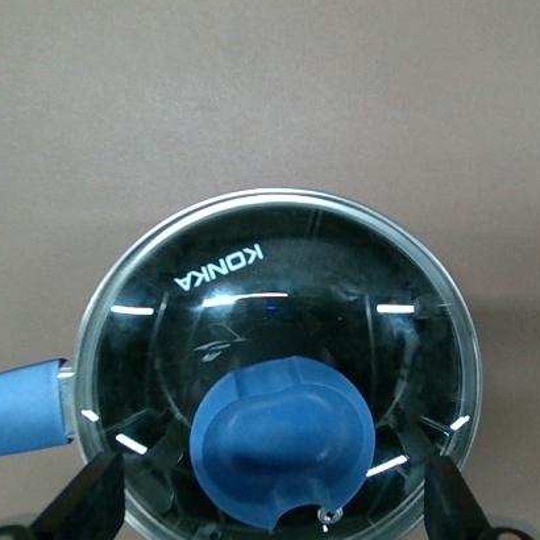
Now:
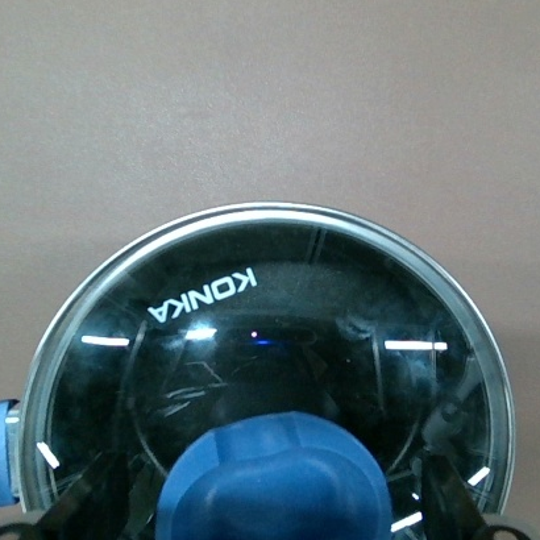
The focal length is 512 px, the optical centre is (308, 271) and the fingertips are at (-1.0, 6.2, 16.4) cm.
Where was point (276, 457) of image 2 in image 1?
[282, 393]
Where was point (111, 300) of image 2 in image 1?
[142, 274]
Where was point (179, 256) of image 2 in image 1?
[198, 235]
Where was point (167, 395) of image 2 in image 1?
[193, 350]
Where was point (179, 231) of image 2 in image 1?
[197, 214]
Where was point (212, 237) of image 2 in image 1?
[225, 219]
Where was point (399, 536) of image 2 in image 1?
[391, 473]
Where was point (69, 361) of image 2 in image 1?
[110, 324]
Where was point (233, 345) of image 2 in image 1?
[245, 308]
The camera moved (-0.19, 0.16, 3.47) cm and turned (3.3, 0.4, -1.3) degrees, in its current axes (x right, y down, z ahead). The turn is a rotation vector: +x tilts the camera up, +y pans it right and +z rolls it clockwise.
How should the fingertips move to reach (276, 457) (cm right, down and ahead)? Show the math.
Same point in image 1: (282, 393)
Lens distortion: small
Corrected for the turn = (282, 393) rotated by (-3.3, -0.4, 1.3) degrees = (275, 424)
Disparity in y = 424 - 457 = -33 px
Pixels from centre = 424 - 271 = 153 px
Depth = (focal length * move down - pixels from centre * move ahead) / disparity = (512 * 0.16 - 153 * 3.47) / (-33) = (81.92 - 530.91) / (-33) = -448.99 / (-33) = 13.6 cm
Right of the camera = (x - centre x) * depth / focal length = (276 - 308) * 13.6 / 512 = -0.8 cm
Down from the camera = (y - centre y) * depth / focal length = (457 - 271) * 13.6 / 512 = 4.9 cm
From the fingertips = (right, down, depth) - fingertips = (-0.8, 4.9, 13.6) - (-1.0, 6.2, 16.4) = (0.2, -1.3, -2.8) cm
Is that point where the fingertips would close? maybe
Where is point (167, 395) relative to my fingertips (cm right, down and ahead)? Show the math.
Same point in image 1: (193, 350)
Lens distortion: small
Corrected for the turn = (193, 350) rotated by (-3.3, -0.4, 1.3) degrees = (186, 378)
Disparity in x = 186 - 167 = 19 px
Pixels from centre = 186 - 308 = -122 px
Depth = (focal length * move right - pixels from centre * move ahead) / disparity = (512 * (-0.19) - (-122) * 3.47) / 19 = (-97.28 - (-423.34)) / 19 = 326.06 / 19 = 17.2 cm
Right of the camera = (x - centre x) * depth / focal length = (167 - 308) * 17.2 / 512 = -4.7 cm
Down from the camera = (y - centre y) * depth / focal length = (395 - 271) * 17.2 / 512 = 4.2 cm
From the fingertips = (right, down, depth) - fingertips = (-4.7, 4.2, 17.2) - (-1.0, 6.2, 16.4) = (-3.7, -2.0, 0.8) cm
Is that point where the fingertips would close? no
